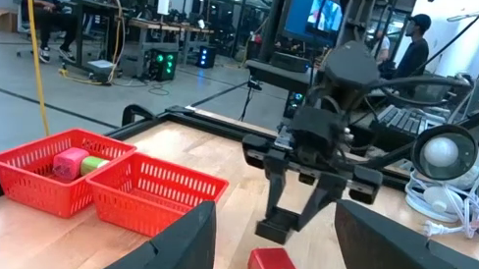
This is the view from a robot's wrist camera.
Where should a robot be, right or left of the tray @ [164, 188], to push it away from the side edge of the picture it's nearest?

Left

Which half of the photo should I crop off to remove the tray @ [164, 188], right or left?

Left

